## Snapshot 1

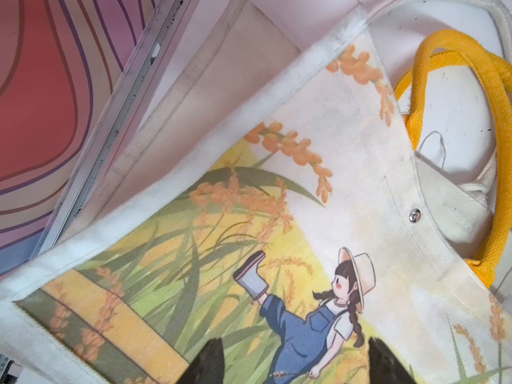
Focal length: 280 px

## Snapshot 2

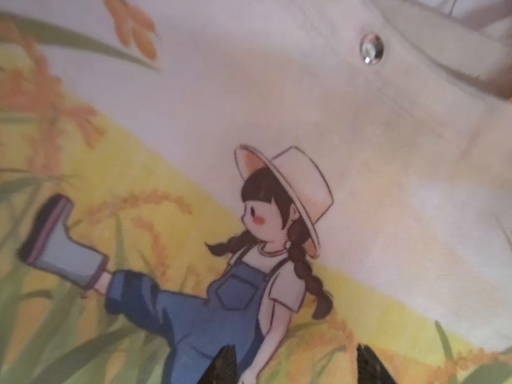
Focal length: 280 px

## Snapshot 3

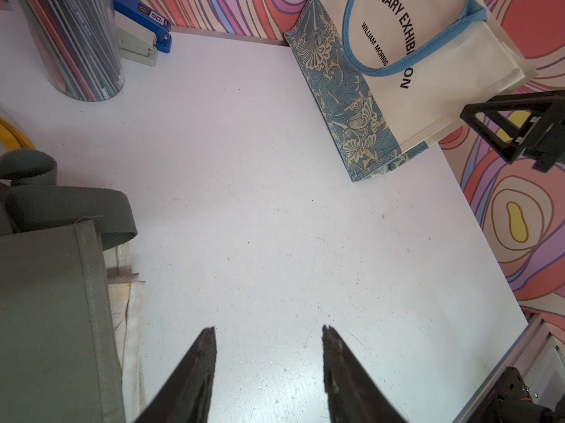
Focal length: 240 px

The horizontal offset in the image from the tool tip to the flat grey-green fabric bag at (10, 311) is 19.5 centimeters left.
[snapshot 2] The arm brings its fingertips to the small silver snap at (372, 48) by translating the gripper 3.3 centimeters right, 9.1 centimeters up and 6.9 centimeters forward.
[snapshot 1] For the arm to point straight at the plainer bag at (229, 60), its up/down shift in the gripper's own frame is 8.5 centimeters up.
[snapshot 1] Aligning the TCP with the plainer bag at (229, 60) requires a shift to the left.
